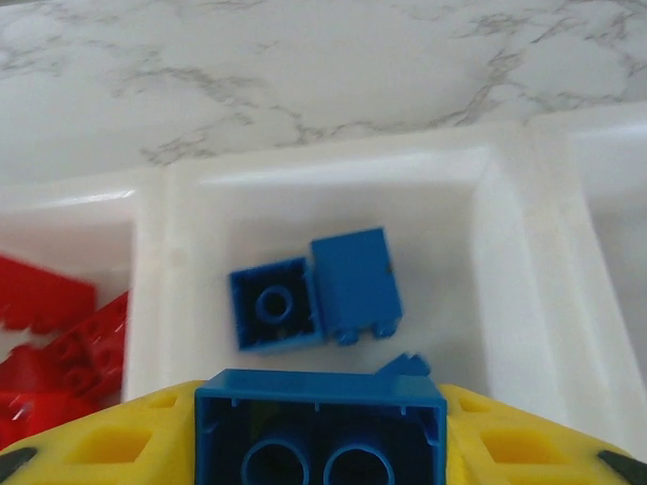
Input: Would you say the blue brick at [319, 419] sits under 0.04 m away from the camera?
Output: No.
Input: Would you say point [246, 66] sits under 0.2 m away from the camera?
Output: No.
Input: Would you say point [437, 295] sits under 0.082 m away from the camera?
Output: No.
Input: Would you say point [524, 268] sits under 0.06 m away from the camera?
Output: No.
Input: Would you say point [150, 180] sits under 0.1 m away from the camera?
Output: No.
